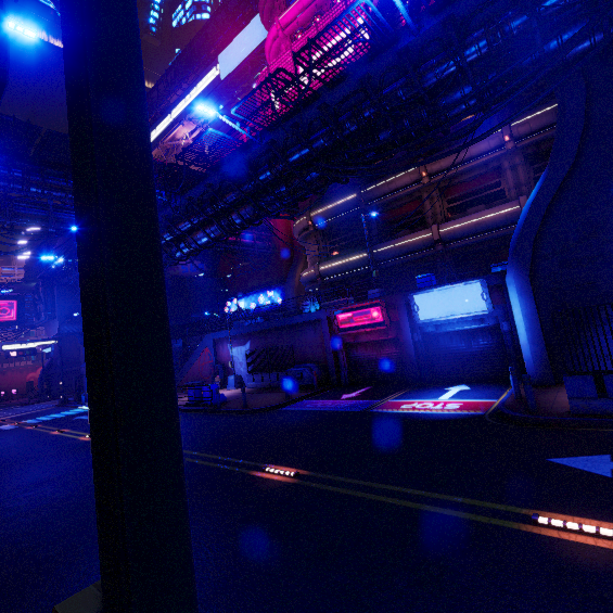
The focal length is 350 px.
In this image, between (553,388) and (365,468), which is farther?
(553,388)

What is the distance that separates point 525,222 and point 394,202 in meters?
13.2

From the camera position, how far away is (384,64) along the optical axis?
11838mm

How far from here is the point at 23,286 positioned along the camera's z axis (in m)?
47.4

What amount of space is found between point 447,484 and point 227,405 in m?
15.0

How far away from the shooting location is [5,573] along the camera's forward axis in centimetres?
646

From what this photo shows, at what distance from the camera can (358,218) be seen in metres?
27.2

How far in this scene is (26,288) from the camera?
4808 centimetres

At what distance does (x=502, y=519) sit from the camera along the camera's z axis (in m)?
5.70

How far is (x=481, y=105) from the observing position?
1161cm

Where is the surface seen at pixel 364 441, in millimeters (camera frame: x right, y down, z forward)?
(1737, 4017, 10622)

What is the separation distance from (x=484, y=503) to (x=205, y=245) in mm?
21616

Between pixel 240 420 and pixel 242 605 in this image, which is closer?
pixel 242 605

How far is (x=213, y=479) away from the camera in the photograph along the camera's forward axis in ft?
31.1

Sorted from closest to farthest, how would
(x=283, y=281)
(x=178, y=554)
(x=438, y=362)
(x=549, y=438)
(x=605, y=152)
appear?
(x=178, y=554) → (x=549, y=438) → (x=605, y=152) → (x=438, y=362) → (x=283, y=281)

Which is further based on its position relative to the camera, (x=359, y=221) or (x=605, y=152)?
(x=359, y=221)

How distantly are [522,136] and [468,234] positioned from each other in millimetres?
6085

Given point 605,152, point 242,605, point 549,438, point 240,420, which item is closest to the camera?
point 242,605

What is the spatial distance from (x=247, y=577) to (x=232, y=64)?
180ft

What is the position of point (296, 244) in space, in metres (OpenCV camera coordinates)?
(-1.20, -7.88, 43.45)

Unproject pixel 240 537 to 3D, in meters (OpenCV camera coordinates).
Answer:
(-1.18, 4.11, 6.40)

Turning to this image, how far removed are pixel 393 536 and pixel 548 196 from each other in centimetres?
1289

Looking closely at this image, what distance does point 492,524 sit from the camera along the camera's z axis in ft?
18.4
